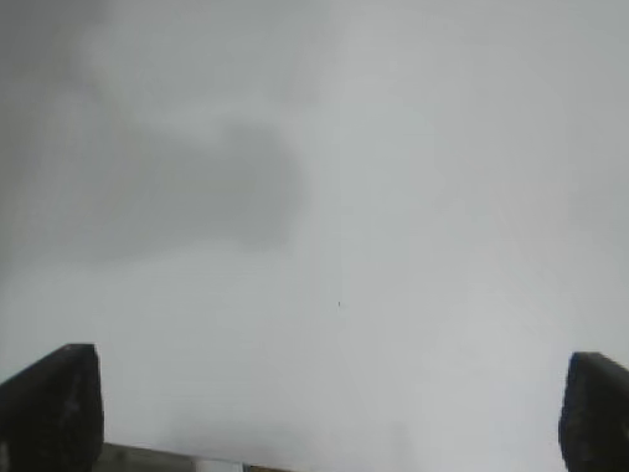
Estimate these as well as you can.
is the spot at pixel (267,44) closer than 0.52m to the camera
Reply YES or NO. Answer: YES.
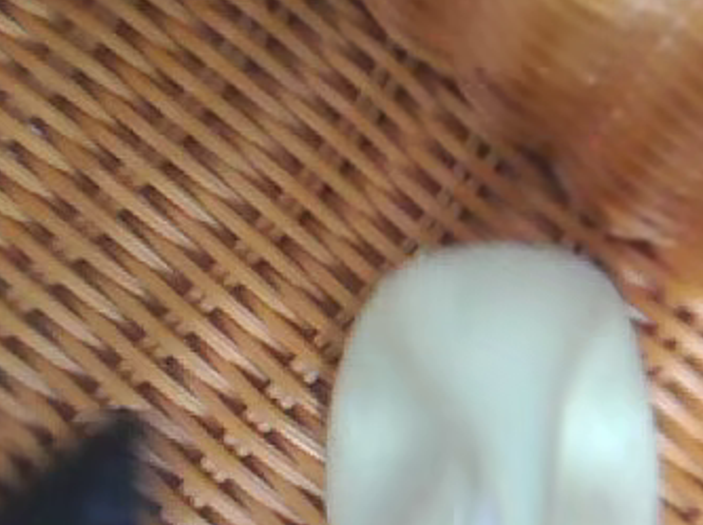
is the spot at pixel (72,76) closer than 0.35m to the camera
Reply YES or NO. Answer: YES.
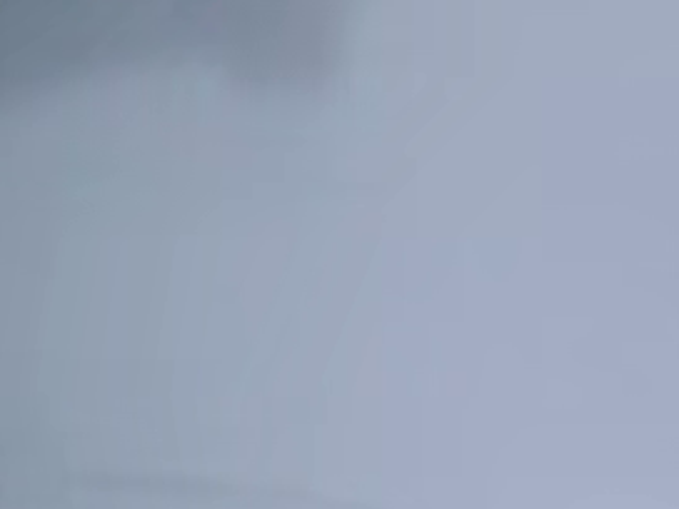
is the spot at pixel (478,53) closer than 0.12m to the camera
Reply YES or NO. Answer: NO.
